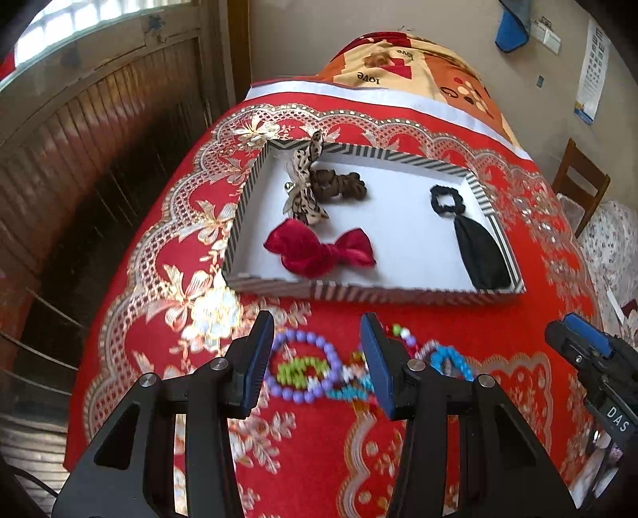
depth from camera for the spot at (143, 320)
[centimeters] About 20.4cm
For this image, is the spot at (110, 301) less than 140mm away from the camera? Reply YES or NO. NO
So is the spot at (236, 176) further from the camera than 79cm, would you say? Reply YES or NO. NO
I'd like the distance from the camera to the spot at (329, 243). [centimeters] About 26.6cm
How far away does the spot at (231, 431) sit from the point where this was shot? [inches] About 6.3in
